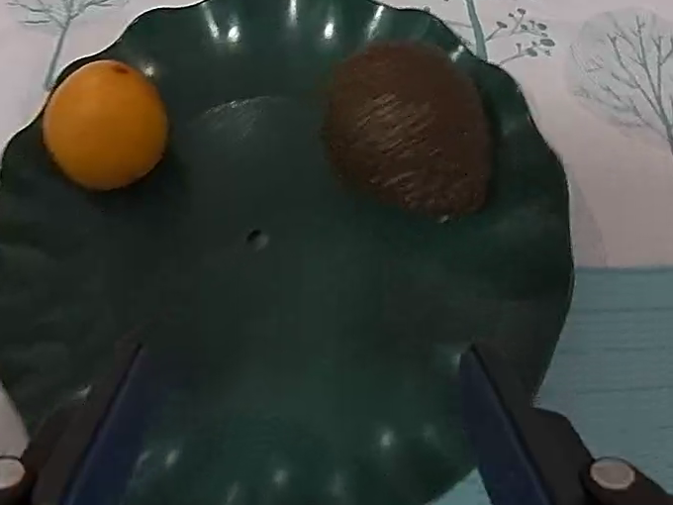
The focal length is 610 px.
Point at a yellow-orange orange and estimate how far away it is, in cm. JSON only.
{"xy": [106, 126], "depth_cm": 22.7}
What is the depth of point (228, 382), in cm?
22.0
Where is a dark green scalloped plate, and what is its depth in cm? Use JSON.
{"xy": [284, 307], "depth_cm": 23.1}
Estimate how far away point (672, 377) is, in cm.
20.9
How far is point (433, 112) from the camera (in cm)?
20.8
